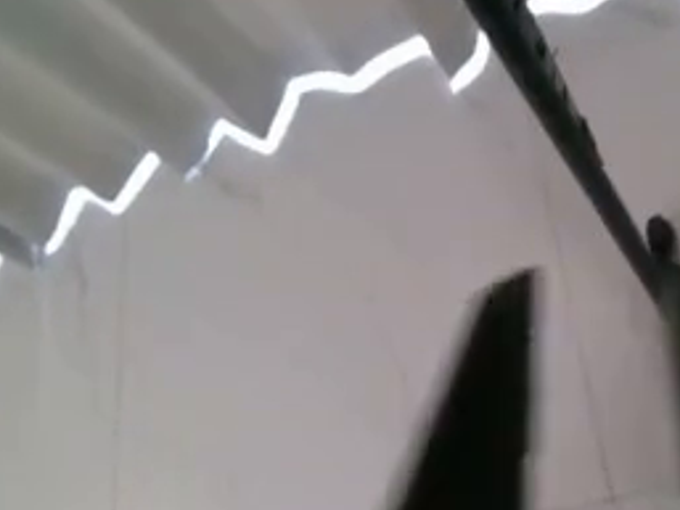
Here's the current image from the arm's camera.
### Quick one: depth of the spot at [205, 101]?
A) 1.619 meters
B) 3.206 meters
A

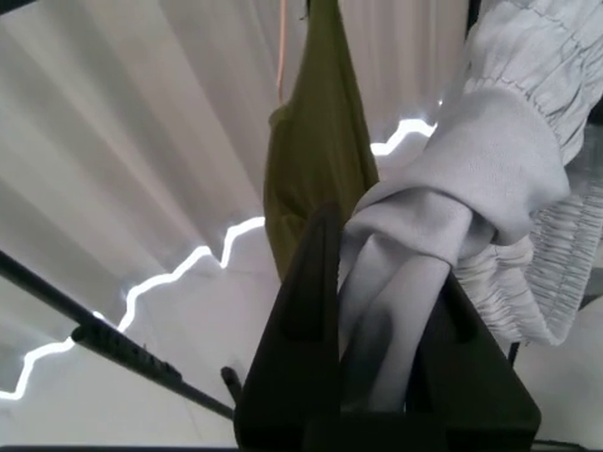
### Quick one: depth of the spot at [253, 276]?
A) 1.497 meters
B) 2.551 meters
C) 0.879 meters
A

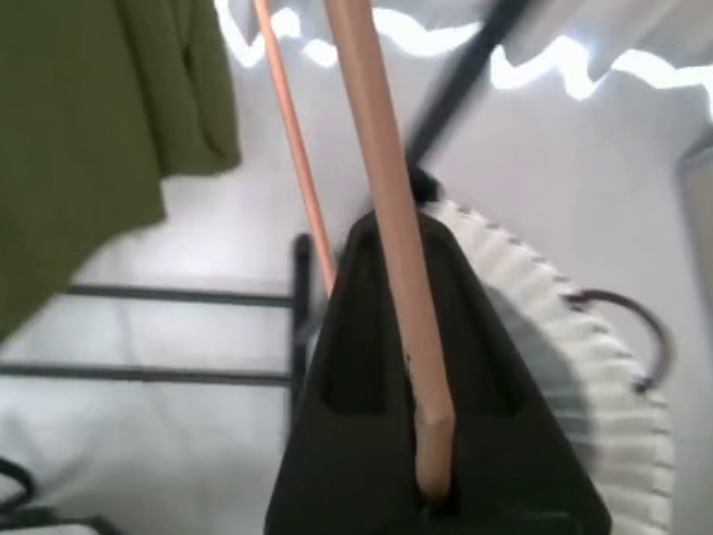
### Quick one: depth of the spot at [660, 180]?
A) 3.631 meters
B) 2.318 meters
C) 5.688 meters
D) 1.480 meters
D

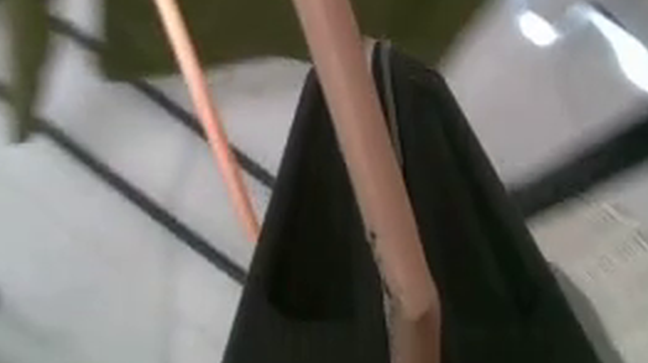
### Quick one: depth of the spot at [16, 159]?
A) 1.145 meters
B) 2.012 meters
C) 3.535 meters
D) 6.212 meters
A

